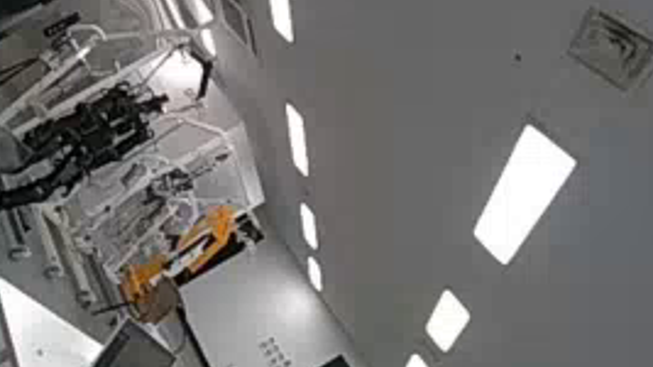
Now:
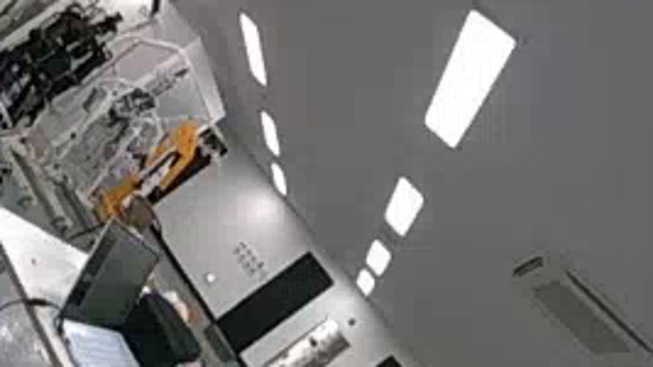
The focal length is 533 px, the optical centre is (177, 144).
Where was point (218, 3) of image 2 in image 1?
[266, 93]
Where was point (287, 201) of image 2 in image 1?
[321, 298]
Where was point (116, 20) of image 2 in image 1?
[162, 101]
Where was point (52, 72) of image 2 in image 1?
[94, 145]
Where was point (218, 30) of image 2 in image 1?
[263, 120]
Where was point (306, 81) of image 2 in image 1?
[349, 178]
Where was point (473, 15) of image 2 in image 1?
[528, 130]
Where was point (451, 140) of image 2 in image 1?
[502, 257]
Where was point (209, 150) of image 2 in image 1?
[243, 237]
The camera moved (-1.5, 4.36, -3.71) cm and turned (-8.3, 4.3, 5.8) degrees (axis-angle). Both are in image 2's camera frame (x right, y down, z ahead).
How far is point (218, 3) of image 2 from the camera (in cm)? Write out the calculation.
Same point in image 1: (266, 93)
Lens distortion: small
With the camera's turn undone = (266, 93) rotated by (8.3, -4.3, -5.8) degrees = (217, 7)
Parallax in y = 7 - 3 = 4 px, too small to triangulate
Estimated depth ≈ 615.3 cm
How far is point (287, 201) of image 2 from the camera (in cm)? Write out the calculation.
Same point in image 1: (321, 298)
Lens distortion: small
With the camera's turn undone = (321, 298) rotated by (8.3, -4.3, -5.8) degrees = (286, 203)
Parallax in y = 203 - 201 = 2 px, too small to triangulate
Estimated depth ≈ 874.0 cm
